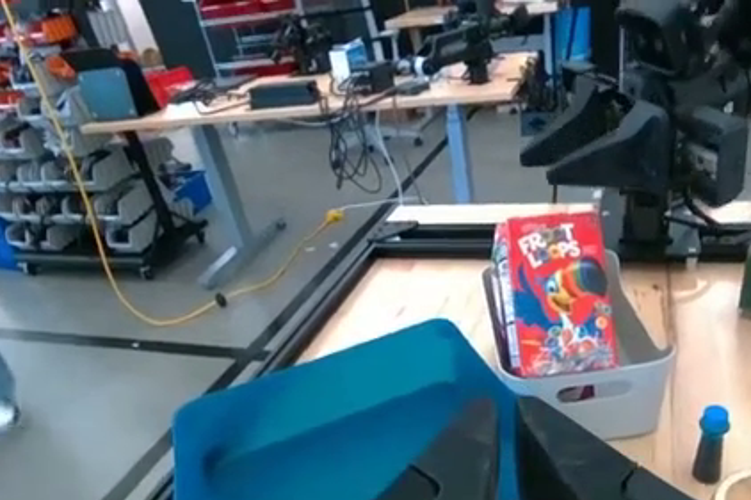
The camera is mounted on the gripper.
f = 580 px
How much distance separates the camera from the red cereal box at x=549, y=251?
The camera is 430 millimetres from the red cereal box at x=549, y=251.
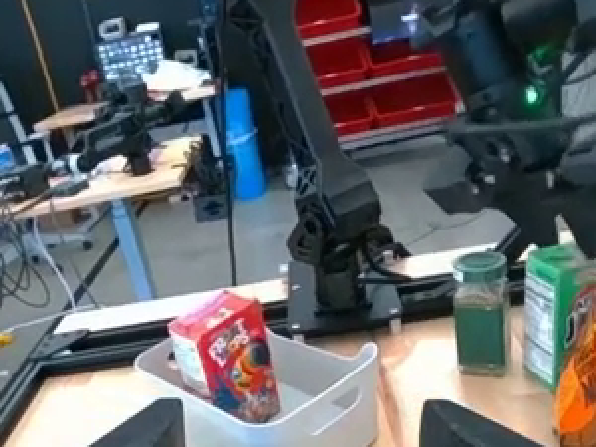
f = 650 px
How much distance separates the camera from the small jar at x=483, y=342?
The camera is 576 millimetres from the small jar at x=483, y=342.
